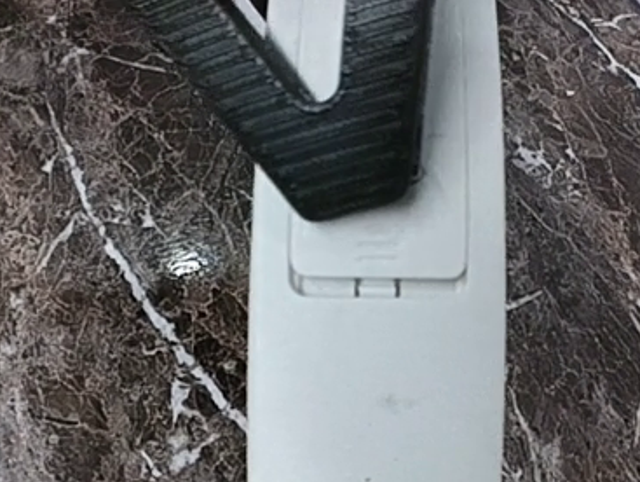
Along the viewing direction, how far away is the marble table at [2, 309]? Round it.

11 in

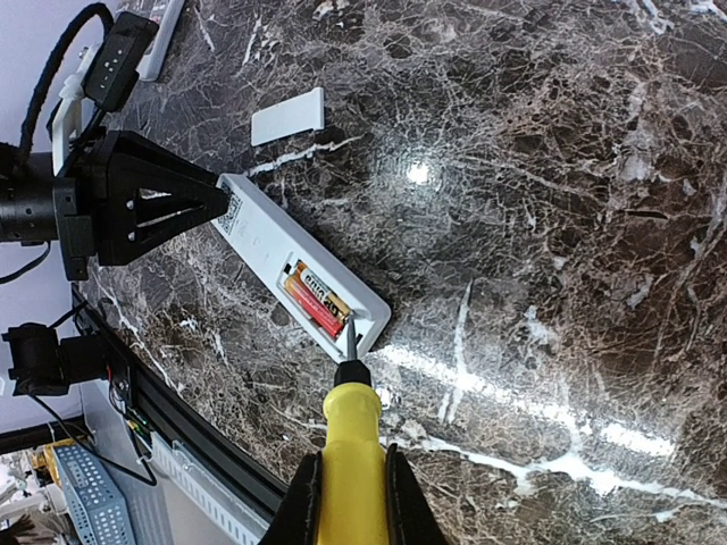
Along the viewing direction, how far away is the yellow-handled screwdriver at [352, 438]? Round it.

4 in

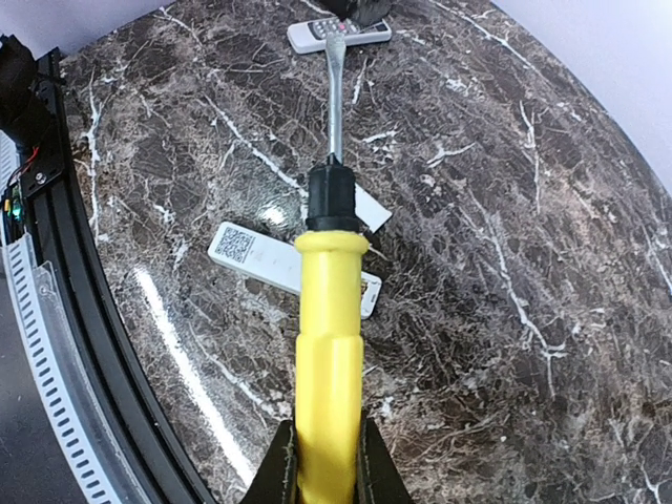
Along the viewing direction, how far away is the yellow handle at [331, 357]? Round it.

3 in

